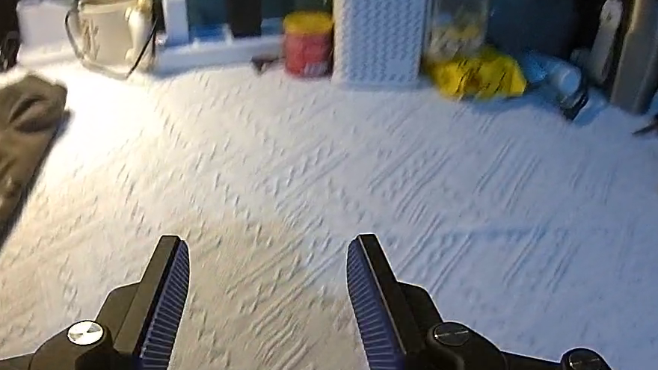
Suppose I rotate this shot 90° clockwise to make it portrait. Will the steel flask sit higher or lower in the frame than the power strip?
lower
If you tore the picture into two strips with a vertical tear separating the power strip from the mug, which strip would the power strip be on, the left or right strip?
right
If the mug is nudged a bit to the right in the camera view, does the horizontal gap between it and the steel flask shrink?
yes
